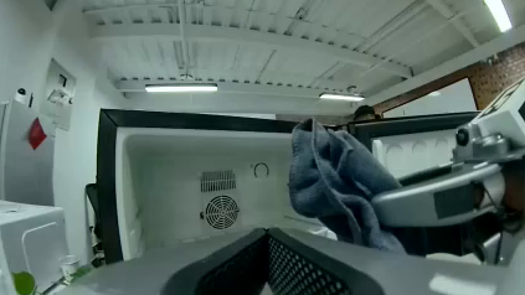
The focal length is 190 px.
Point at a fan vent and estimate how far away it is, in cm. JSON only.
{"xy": [222, 211], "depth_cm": 42.3}
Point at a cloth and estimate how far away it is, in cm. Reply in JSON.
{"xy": [335, 176], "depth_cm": 14.0}
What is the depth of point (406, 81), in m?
3.388
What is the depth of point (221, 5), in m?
1.871
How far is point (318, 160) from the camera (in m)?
0.147
